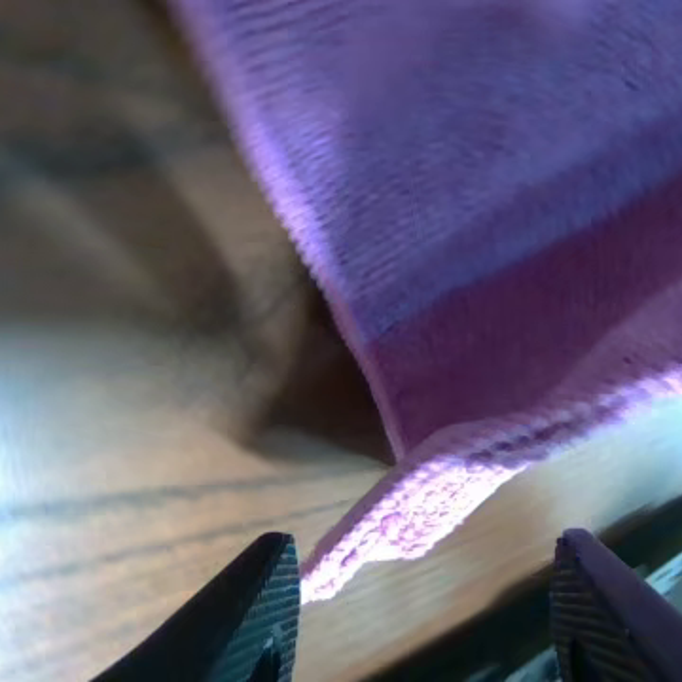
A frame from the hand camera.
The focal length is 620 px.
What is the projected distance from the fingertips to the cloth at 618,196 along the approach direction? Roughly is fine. For the fingertips to be even with the cloth at 618,196, the arm must advance 0.07 m.
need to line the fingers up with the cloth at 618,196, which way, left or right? The cloth at 618,196 lies to the gripper's right.
